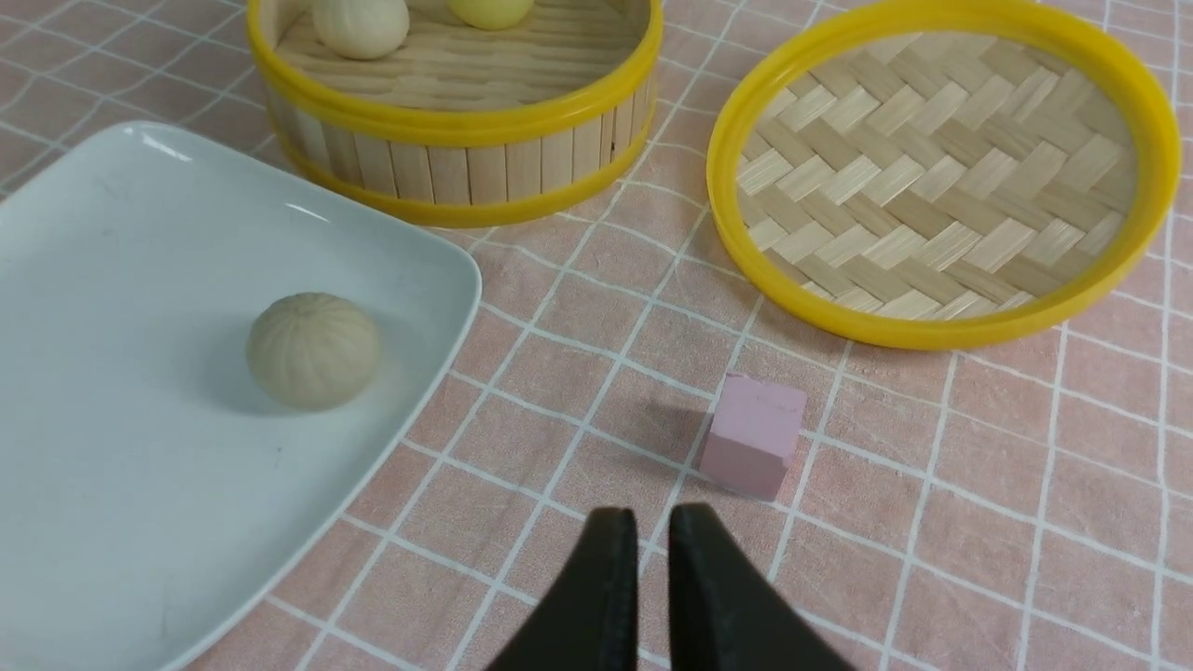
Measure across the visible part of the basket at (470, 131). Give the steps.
Real size ~ 20.4 cm
Opposite edges: (268, 113), (651, 113)
Apparent size = 651 - 268 = 383 px
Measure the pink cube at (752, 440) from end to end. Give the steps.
Real size ~ 4.7 cm
Opposite edges: (738, 491), (769, 383)
Apparent size = sqrt((769 - 738)**2 + (491 - 383)**2) = 112 px
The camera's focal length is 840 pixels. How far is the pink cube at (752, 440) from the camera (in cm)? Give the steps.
Distance from the camera = focal length * real size / apparent size = 840 * 4.7 / 112 = 35.2 cm
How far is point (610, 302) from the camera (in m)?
0.422
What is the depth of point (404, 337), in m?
0.391
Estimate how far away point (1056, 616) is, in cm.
33.2
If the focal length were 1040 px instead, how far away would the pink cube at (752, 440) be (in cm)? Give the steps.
Distance from the camera = focal length * real size / apparent size = 1040 * 4.7 / 112 = 43.6 cm
